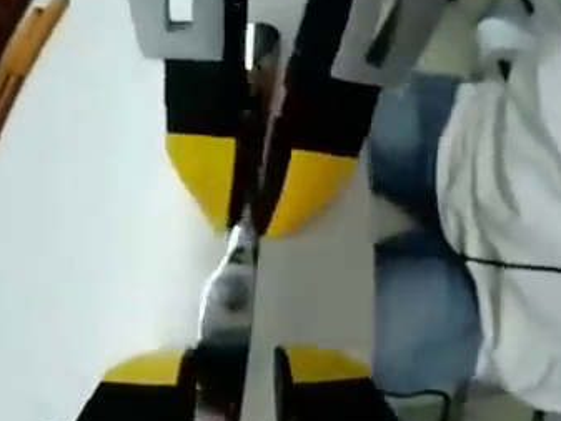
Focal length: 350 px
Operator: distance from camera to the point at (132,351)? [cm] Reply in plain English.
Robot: From the viewpoint of this photo, the point at (132,351) is 11.5 centimeters away.
